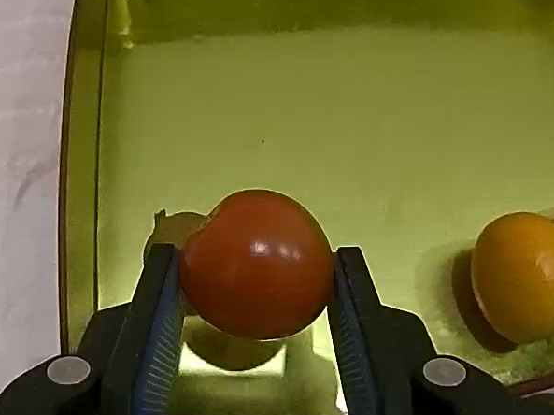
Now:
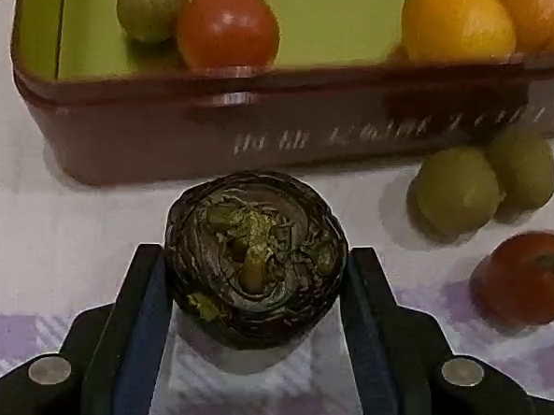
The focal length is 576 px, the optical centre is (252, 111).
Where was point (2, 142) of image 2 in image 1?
hidden
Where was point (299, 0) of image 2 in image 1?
[357, 207]
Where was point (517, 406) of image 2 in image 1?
on the gripper
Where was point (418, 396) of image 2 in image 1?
on the gripper
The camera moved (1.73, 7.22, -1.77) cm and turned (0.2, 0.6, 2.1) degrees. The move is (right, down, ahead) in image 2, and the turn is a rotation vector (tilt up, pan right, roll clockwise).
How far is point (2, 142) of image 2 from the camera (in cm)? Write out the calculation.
In image 1: hidden, so can't triangulate
Depth by eye ≈ 17.3 cm
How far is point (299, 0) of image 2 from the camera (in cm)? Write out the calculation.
In image 1: (357, 207)
Lens distortion: small
Corrected for the turn = (357, 207) rotated by (-0.2, -0.6, -2.1) degrees = (354, 205)
Shift in y = 205 - 0 = 205 px
Pixels from centre = 205 - 111 = 94 px
Depth = (focal length · move down - pixels from centre · move ahead) / shift = (576 · 7.22 - 94 · (-1.77)) / 205 = (4158.72 - (-166.38)) / 205 = 4325.1 / 205 = 21.1 cm
